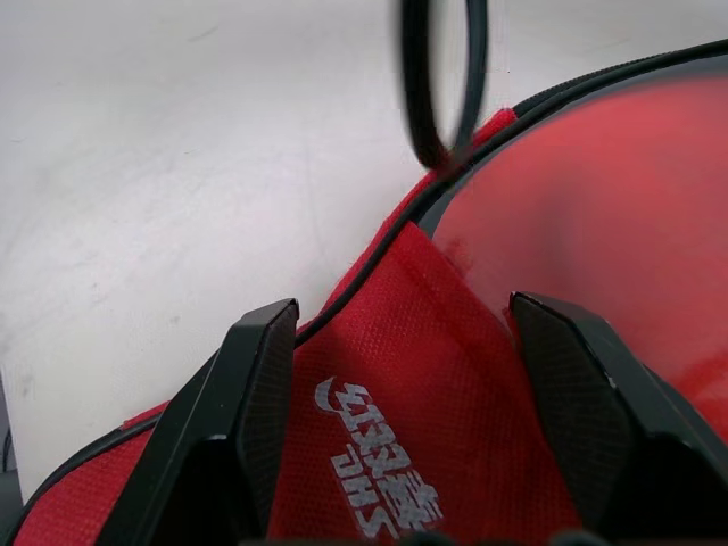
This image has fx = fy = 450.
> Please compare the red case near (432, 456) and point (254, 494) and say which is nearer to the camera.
Point (254, 494).
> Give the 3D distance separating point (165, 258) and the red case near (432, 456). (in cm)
10.5 cm.
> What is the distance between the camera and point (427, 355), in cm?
9.9 cm.
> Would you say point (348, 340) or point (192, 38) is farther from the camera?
Point (192, 38).
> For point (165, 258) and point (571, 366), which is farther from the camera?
Point (165, 258).
